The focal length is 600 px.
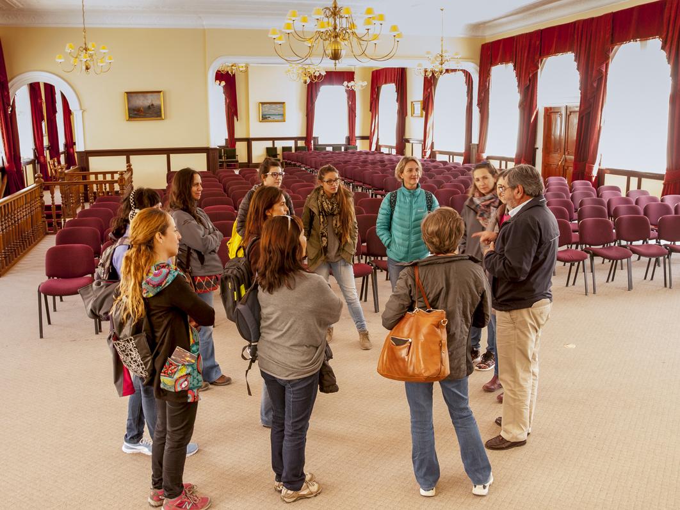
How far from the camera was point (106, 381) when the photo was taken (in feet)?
15.0

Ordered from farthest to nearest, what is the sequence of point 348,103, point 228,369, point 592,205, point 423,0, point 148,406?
point 348,103 > point 423,0 > point 592,205 > point 228,369 > point 148,406

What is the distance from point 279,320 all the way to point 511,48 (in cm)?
1496

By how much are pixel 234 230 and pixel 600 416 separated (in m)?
2.97

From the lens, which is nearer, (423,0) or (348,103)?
(423,0)

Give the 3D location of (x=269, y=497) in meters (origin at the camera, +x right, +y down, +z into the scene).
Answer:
(-0.36, 1.26, 3.11)

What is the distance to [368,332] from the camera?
5480 mm

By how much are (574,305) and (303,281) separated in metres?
4.67

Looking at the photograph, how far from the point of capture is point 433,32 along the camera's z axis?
17.0 m

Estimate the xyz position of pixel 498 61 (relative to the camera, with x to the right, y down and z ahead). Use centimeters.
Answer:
(435, -532, 1647)

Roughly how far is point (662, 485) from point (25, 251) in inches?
352

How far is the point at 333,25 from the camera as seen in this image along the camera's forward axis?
8.86 m

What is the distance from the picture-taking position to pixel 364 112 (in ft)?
87.7

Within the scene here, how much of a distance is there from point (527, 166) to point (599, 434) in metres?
1.75

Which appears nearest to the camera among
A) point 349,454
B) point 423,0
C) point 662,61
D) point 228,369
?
point 349,454

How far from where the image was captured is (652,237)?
8094 mm

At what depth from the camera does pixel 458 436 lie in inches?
116

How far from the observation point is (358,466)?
341 cm

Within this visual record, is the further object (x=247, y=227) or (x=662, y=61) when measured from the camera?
(x=662, y=61)

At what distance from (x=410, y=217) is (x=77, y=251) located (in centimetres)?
335

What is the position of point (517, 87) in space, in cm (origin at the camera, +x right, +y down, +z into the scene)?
(461, -434, 1559)

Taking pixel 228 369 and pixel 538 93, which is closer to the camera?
pixel 228 369

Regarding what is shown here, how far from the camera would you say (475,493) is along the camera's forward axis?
10.1ft
